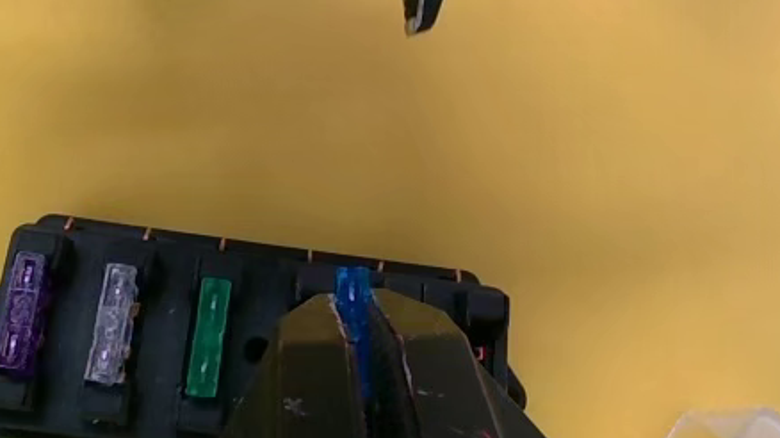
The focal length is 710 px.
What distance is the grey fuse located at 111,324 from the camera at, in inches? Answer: 5.0 inches.
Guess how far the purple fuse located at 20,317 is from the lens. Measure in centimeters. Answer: 12.4 centimeters.
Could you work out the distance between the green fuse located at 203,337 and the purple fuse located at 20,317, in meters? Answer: 0.032 meters.
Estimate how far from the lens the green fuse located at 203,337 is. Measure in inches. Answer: 5.0 inches.
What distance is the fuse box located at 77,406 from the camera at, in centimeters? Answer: 12.5 centimeters.
